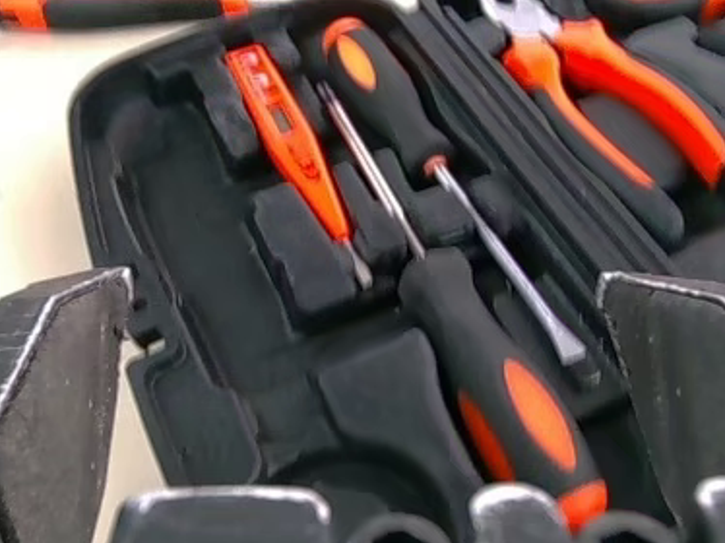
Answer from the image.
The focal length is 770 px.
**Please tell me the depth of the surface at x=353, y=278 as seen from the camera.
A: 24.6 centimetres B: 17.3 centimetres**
A

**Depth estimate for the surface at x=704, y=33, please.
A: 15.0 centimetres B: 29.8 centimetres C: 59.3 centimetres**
B

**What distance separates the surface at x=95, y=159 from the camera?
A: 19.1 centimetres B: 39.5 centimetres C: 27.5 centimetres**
C

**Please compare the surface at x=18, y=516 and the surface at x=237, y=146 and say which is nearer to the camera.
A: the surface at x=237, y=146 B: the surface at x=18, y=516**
B

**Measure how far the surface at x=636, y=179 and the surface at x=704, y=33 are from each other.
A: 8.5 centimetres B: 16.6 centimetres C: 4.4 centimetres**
A

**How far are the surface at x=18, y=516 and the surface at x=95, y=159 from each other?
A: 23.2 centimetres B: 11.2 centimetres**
A

